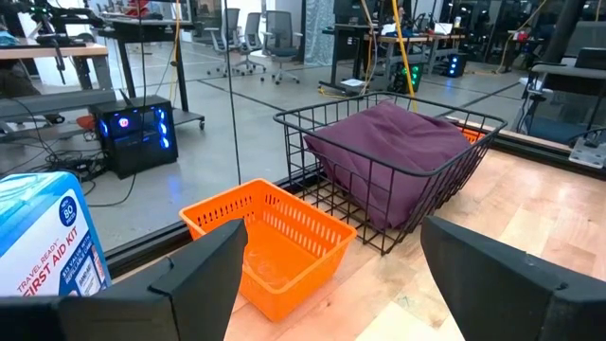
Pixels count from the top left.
I'd like the distance from the camera to the bins seen at (275, 244). About 35.6 cm.
Is the spot at pixel (438, 188) or the spot at pixel (582, 205) the nearer one? It's the spot at pixel (438, 188).
Estimate the real-world distance between the bins seen at (275, 244) and the spot at pixel (505, 258). Looks like 30.4 cm.
Is the distance from the camera to the spot at pixel (510, 197) smaller than the distance from the camera to the spot at pixel (322, 45)? yes
Is the spot at pixel (505, 258) more than 4 cm from where the picture was taken? yes
what is distance of the spot at pixel (479, 196) to the camera Roughly 48.3 cm.
